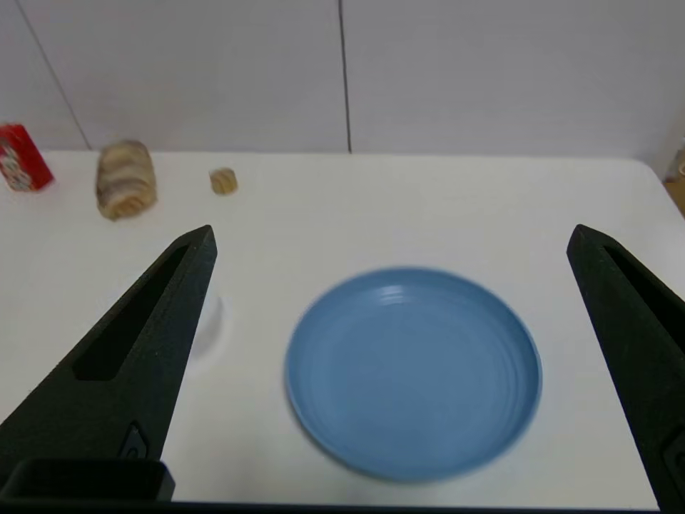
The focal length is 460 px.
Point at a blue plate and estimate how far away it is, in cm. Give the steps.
Pixel: (414, 361)
Endpoints: (285, 374), (540, 374)
Size in the image = 540 − 285 = 255 px
Physical size ≈ 20.0 cm
Distance from the camera = focal length × physical size / size in the image = 460 × 20.0 / 255 = 36.1 cm
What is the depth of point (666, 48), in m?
0.51
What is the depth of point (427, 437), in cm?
34.8
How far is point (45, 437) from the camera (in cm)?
6.3
